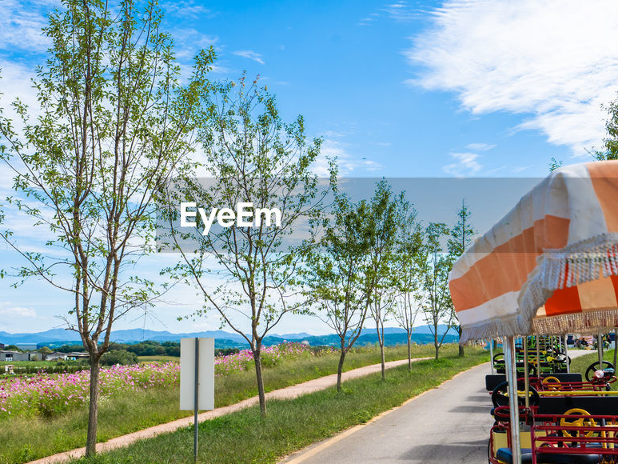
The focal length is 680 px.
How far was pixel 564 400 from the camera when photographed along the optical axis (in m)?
9.00

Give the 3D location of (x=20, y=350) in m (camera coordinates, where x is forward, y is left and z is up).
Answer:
(53.73, 22.77, -9.29)

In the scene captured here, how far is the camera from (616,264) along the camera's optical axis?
2.54 metres

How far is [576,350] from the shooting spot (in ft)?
186

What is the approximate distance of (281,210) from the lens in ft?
58.7

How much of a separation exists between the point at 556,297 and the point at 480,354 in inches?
2029

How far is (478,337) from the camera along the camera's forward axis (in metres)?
4.53

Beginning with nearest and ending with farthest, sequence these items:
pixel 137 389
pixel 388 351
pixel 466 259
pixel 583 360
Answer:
pixel 466 259 → pixel 137 389 → pixel 583 360 → pixel 388 351

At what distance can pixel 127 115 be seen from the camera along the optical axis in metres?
11.4

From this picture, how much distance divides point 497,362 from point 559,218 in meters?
17.3

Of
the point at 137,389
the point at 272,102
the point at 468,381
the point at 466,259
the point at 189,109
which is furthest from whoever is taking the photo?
the point at 468,381

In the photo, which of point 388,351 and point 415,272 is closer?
point 415,272

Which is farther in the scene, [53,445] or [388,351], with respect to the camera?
[388,351]

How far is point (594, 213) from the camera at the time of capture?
2469 mm

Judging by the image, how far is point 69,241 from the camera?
1084cm

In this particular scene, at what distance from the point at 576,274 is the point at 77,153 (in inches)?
390

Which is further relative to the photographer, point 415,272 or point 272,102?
point 415,272

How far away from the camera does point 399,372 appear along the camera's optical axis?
32052 millimetres

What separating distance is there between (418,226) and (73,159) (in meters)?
23.9

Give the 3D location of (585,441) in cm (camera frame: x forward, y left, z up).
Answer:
(697, -282, -213)

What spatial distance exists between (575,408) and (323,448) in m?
5.61

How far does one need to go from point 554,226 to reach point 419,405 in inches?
745

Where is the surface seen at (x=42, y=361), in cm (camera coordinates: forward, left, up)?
(4621, 1806, -874)
